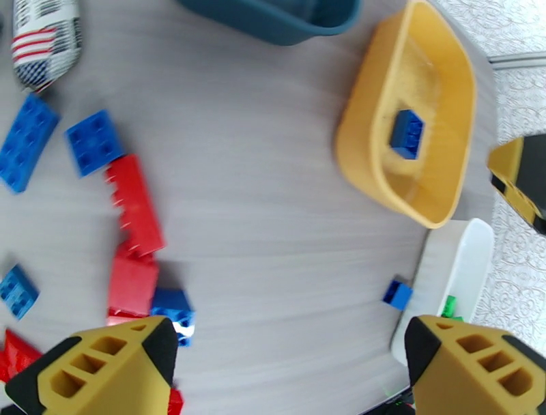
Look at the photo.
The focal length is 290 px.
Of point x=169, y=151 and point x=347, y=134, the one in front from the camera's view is point x=169, y=151.
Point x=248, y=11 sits 15.6cm from the camera.
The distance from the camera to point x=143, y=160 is 19.0cm.
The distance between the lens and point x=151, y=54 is 18.0cm.
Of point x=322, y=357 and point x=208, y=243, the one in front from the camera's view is point x=208, y=243.
